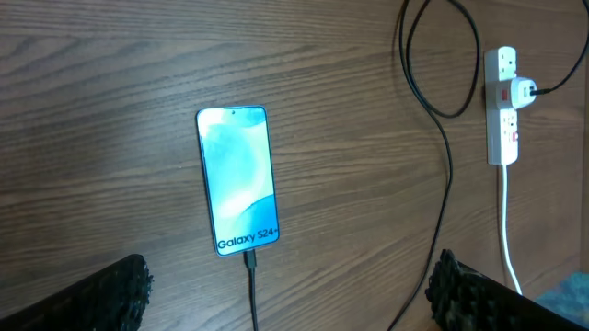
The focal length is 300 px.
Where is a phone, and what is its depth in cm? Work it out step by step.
Pixel: (234, 134)
Endpoints: (229, 108), (250, 248)
Apparent size = √((250 - 229)² + (248 - 108)²) = 142 px
Real size ≈ 15.6 cm
Distance from the camera = focal length × real size / apparent size = 300 × 15.6 / 142 = 33.0 cm
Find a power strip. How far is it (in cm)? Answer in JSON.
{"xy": [502, 137], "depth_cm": 52.5}
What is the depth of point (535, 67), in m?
0.606
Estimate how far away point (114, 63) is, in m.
0.270
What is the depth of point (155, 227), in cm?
29.8
